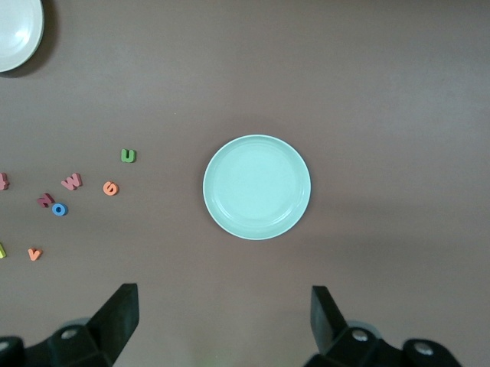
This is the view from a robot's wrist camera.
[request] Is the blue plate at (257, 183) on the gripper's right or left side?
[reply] Right.
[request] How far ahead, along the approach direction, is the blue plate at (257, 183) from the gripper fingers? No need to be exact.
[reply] 0.40 m.
